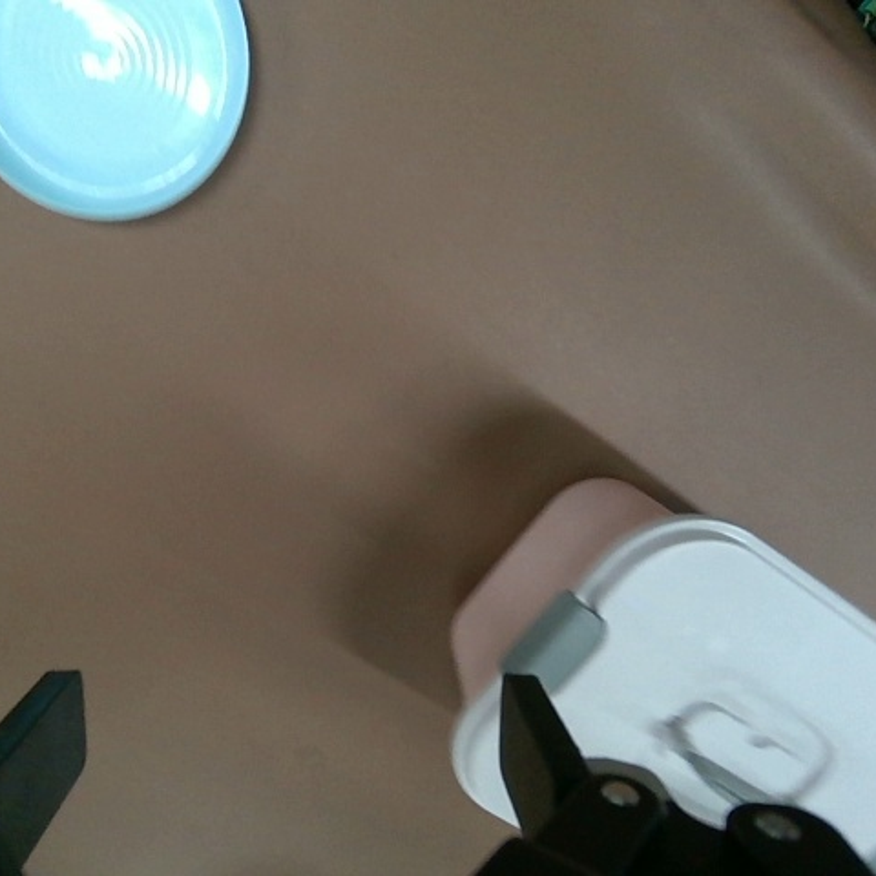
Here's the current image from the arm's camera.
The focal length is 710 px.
Operator: from the fingertips, is the light blue plate located at (101, 104) under 80 centimetres away
Return a boolean.
Robot: true
Operator: Forward distance along the gripper's pointing direction, fingertips to the lid located at (734, 679)? Measure in cm. A rough figure will do. Spell it out.
Robot: twenty-five centimetres
Operator: Could you work out how far sideways the hand needs to shift to line up with the lid located at (734, 679)? Measure in cm. A rough figure will do. Spell it out.
Robot: twenty-five centimetres to the right
